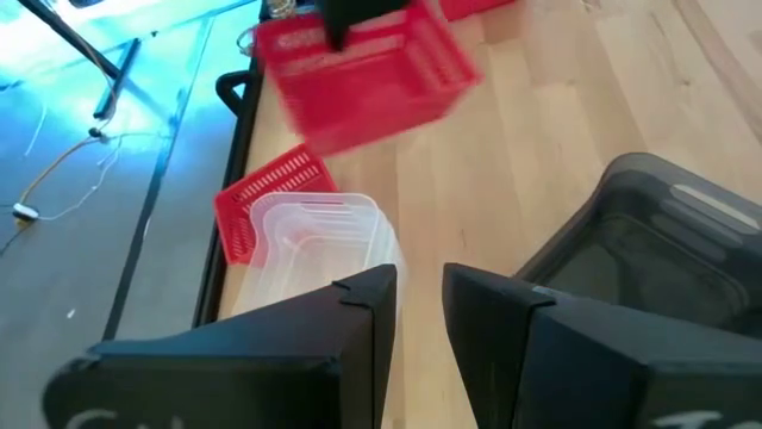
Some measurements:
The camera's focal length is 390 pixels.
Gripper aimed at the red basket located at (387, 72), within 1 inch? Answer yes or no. no
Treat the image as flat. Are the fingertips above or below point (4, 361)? above
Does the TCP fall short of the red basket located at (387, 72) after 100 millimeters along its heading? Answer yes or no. yes
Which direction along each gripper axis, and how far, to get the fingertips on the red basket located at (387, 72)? left: 8 millimeters, up: 61 millimeters, forward: 277 millimeters
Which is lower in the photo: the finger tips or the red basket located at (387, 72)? the finger tips
